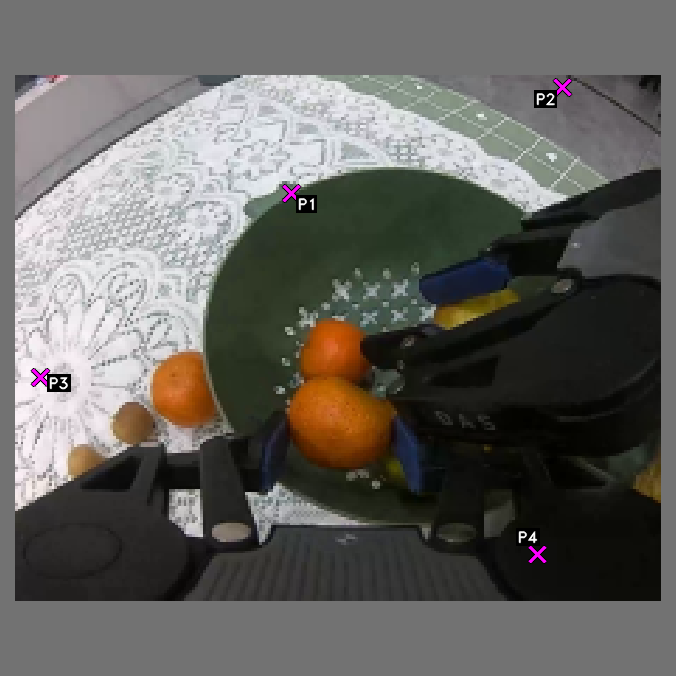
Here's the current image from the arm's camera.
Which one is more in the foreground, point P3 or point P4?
Pretty sure it's point P4.
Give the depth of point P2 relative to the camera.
Roughly 50.2 inches.
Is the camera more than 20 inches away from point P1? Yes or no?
No
